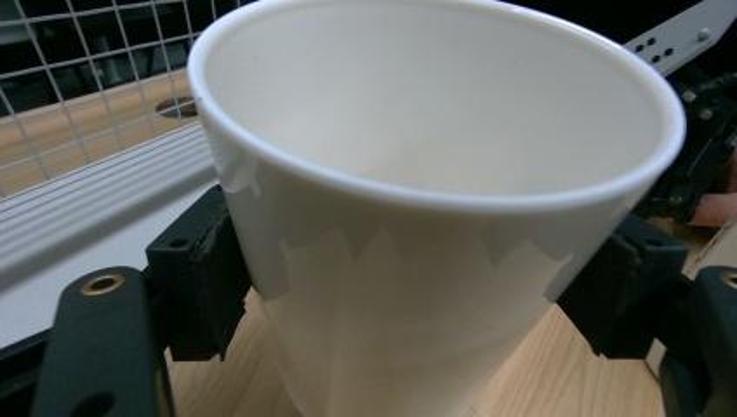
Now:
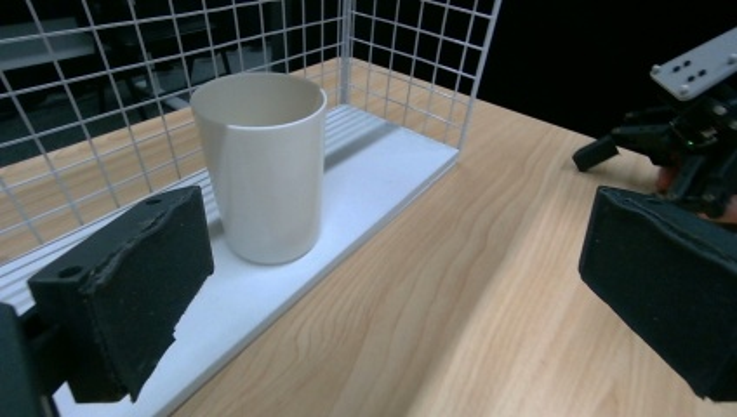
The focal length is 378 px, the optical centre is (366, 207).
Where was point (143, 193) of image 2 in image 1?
[3, 199]
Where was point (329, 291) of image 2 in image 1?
hidden
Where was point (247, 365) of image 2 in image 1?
out of view
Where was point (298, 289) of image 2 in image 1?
hidden
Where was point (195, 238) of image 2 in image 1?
on the gripper
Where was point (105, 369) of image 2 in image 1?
on the gripper
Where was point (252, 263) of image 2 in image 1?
hidden
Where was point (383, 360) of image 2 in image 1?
out of view
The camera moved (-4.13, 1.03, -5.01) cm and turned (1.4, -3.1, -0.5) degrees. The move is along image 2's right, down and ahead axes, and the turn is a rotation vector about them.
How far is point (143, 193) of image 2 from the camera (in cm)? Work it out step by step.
Same point in image 1: (3, 199)
Lens distortion: small
Corrected for the turn = (3, 199) rotated by (-1.4, 3.1, 0.5) degrees = (41, 205)
Shift in x = 41 - 143 = -102 px
Pixels from centre = 41 - 366 = -325 px
Depth = (focal length * move right - pixels from centre * move ahead) / shift = (378 * (-4.13) - (-325) * (-5.01)) / (-102) = (-1561.14 - 1628.25) / (-102) = -3189.39 / (-102) = 31.3 cm
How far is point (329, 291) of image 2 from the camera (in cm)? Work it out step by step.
Same point in image 1: hidden, so can't triangulate
Depth by eye: about 25.2 cm
